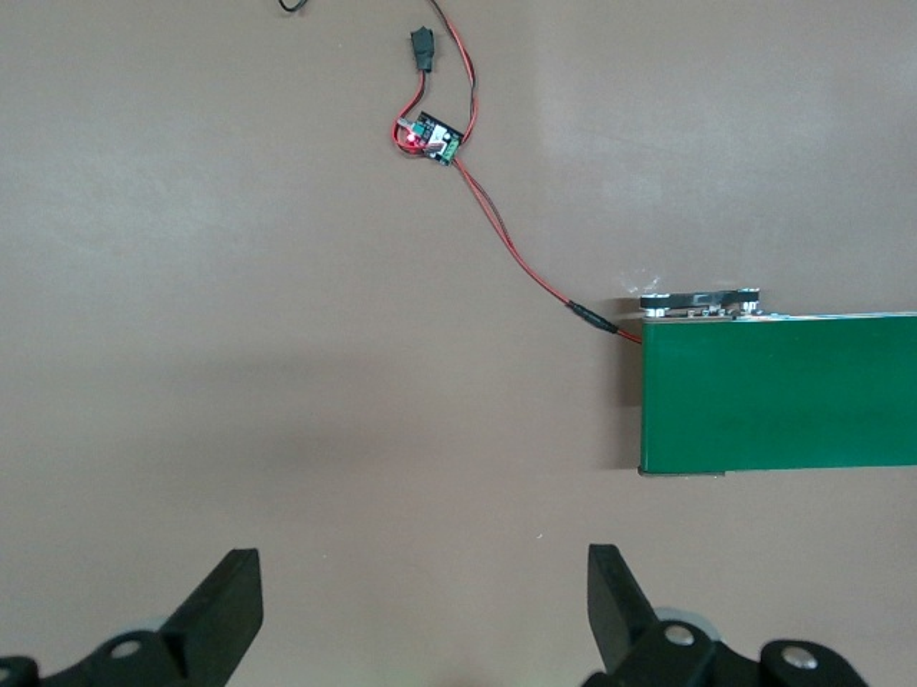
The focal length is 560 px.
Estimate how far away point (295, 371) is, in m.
0.61
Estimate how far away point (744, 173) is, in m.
0.56
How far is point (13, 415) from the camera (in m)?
0.63
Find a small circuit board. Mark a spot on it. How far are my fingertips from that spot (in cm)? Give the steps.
Where the fingertips would meet: pixel (428, 559), depth: about 16.4 cm
Small circuit board: pixel (437, 136), depth: about 55.1 cm
Ahead = object depth - fingertip depth = 55.1 - 16.4 = 38.7 cm
Right of the fingertips: about -1.5 cm
Down from the fingertips: about -27.4 cm
Distance = sqrt(ahead^2 + right^2 + down^2) = sqrt(38.7^2 + (-1.5)^2 + (-27.4)^2) = 47.4 cm
